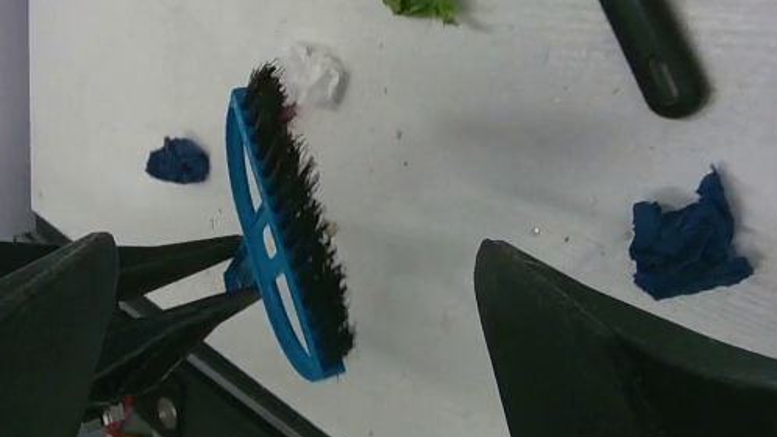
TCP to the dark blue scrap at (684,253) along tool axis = 5.1 cm.
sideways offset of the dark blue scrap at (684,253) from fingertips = Right by 15.5 cm.
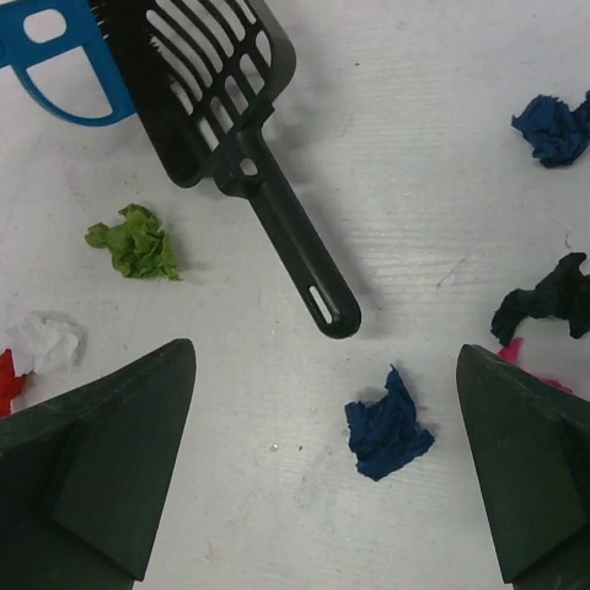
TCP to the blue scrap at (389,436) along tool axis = 2.0 cm.
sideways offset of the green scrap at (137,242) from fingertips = Left by 11.2 cm.
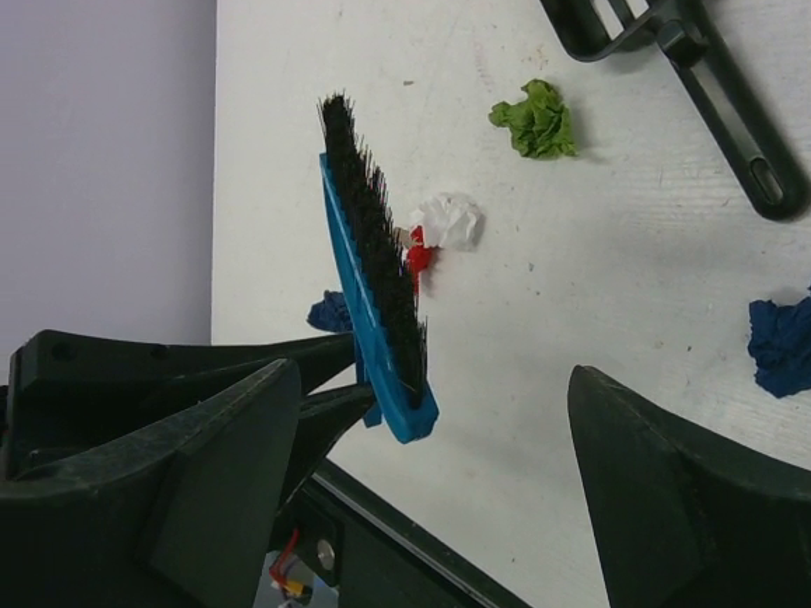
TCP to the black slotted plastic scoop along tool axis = 23.5 cm.
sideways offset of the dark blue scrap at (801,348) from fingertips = Right by 15.2 cm.
